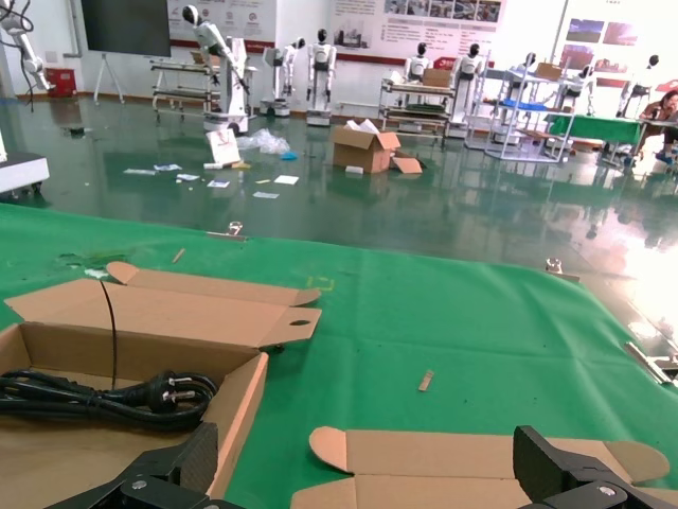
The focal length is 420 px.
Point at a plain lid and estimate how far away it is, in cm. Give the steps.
Location: (132, 276)
Edge pixels: (108, 271), (316, 300)
Span in the image = sqrt((316 - 108)**2 + (300 - 271)**2) = 210 px
Real span ~ 29.3 cm
Distance = focal length * real span / span in the image = 420 * 29.3 / 210 = 58.6 cm
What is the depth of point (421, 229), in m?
3.12
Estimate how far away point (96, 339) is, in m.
0.40
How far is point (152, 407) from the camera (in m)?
0.34
